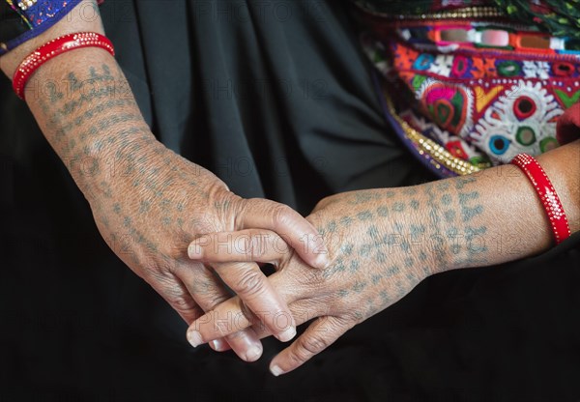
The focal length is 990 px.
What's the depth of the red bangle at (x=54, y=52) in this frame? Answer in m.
Maybe 0.671 metres.

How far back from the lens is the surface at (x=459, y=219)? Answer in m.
Approximately 0.639 metres.

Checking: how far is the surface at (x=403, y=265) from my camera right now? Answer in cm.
Roughly 64.7 centimetres.

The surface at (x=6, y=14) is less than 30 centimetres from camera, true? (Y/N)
N

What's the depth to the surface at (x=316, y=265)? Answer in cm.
That's 62.6 centimetres.

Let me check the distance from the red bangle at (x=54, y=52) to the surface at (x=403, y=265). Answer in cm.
Straight line: 27.5 centimetres.

